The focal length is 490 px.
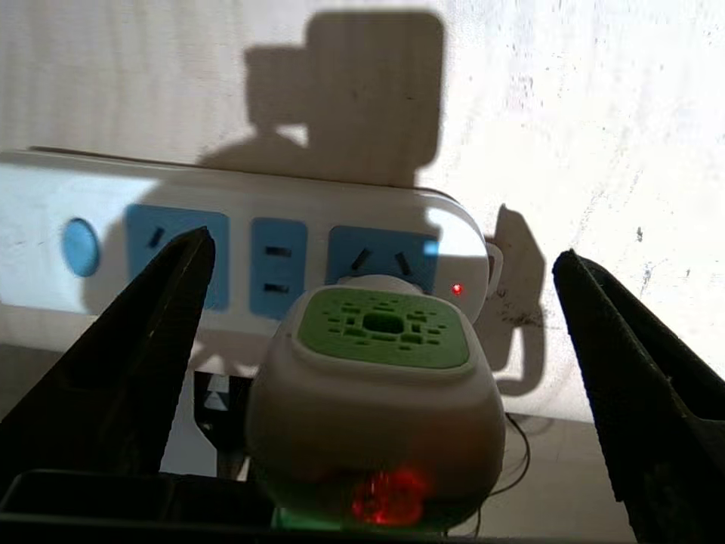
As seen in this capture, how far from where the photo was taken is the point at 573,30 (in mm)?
182

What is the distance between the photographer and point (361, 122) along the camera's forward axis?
191mm

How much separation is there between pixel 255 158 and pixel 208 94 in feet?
0.10

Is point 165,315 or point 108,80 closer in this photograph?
point 165,315

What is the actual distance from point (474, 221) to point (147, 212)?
126 mm

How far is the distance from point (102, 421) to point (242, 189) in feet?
0.41

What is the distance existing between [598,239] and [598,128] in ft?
0.14

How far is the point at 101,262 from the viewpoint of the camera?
18.8 cm

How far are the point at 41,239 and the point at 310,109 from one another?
11.8cm

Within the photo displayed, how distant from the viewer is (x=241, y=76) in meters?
0.19

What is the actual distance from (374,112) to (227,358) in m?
0.12

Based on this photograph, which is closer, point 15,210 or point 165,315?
point 165,315

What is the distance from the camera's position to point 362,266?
18.4cm

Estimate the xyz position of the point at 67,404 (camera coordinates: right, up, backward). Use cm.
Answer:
(-4.5, -2.0, -7.2)

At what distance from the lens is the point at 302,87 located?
189mm

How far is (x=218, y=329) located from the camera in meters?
0.20

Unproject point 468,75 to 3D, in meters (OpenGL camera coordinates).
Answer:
(0.040, 0.074, -0.188)

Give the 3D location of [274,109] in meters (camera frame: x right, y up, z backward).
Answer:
(-0.035, 0.064, -0.192)

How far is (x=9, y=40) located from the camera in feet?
0.62

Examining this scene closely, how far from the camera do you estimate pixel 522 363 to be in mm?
220
